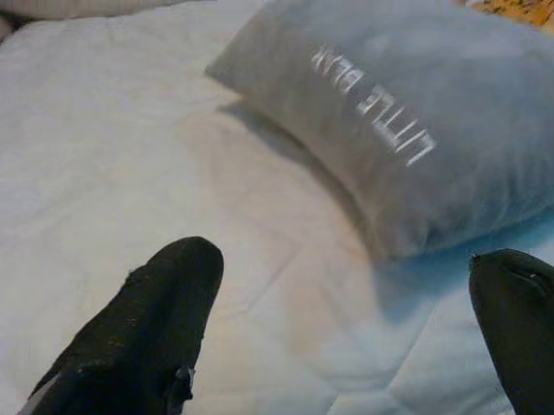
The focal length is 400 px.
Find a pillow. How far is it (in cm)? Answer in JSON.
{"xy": [427, 106], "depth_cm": 27.0}
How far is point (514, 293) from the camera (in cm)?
8.2
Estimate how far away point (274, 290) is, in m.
0.32
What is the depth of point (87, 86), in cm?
64.9
